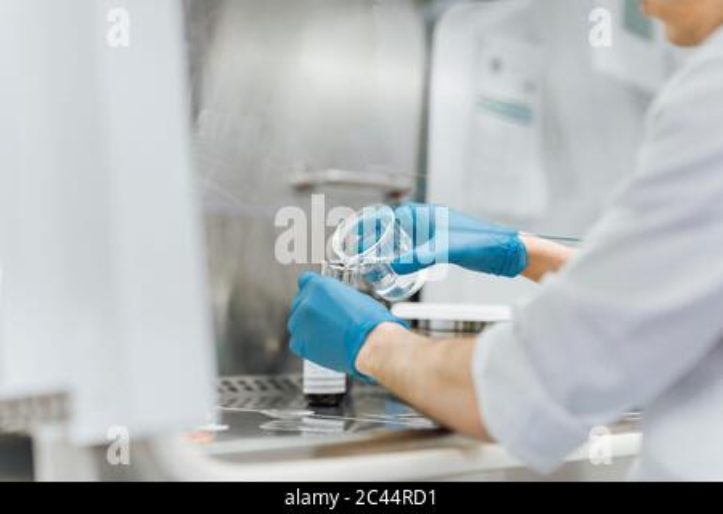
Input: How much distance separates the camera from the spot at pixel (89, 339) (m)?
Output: The spot at pixel (89, 339) sits about 1.177 m away.
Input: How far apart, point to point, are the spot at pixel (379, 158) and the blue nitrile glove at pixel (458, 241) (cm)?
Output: Roughly 37.2 cm in a straight line.
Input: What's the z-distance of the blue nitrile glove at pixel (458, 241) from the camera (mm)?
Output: I'd estimate 1382 mm.
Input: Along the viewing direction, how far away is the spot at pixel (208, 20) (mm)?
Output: That's 1582 mm.
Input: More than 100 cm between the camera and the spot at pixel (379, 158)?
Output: yep
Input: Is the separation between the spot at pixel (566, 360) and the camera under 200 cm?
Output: yep
